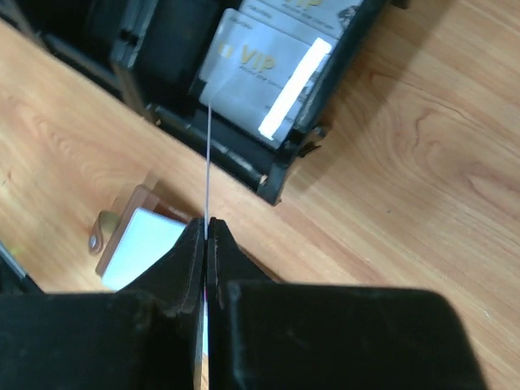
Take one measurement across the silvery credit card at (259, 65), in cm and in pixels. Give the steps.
Actual size ≈ 7.0 cm
Edge pixels: (231, 121), (277, 30)
Size in the image = √((277 − 231)² + (121 − 30)²) = 102 px
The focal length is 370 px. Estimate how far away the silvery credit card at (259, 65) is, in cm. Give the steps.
Depth = focal length × actual size ÷ size in the image = 370 × 7.0 ÷ 102 = 25.4 cm
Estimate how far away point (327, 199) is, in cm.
25.9
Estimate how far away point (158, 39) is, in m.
0.23
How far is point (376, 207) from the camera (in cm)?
24.5
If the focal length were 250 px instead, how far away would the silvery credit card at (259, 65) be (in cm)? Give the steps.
Depth = focal length × actual size ÷ size in the image = 250 × 7.0 ÷ 102 = 17.2 cm
